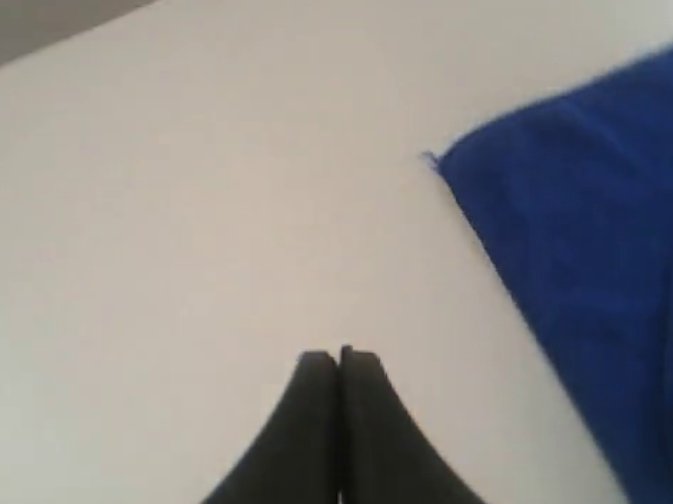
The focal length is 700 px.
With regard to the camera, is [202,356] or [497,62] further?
[497,62]

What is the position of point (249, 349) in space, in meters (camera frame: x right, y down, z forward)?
(-0.038, 0.042, 0.308)

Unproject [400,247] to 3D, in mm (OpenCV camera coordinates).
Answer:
(29, -2, 323)

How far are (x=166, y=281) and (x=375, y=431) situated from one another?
0.258 metres

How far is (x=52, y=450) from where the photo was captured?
0.297 m

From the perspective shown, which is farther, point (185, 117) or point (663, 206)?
point (185, 117)

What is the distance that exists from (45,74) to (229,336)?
226 millimetres

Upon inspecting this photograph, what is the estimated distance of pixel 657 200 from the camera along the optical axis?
1.021 ft

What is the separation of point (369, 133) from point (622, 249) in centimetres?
13.3

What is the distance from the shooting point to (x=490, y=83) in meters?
0.362

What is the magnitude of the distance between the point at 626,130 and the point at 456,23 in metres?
0.113

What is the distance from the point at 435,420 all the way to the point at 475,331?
0.135 feet

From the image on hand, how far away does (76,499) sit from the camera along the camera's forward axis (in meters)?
0.285

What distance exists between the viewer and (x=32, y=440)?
0.987ft

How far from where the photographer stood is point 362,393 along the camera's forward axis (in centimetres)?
10.0

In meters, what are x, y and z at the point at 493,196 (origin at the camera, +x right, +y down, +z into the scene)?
(0.072, -0.026, 0.323)

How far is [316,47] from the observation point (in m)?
0.397

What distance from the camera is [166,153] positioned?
0.376 m

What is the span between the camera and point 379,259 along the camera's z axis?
321mm

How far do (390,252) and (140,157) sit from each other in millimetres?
151

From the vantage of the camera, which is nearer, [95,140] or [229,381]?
[229,381]
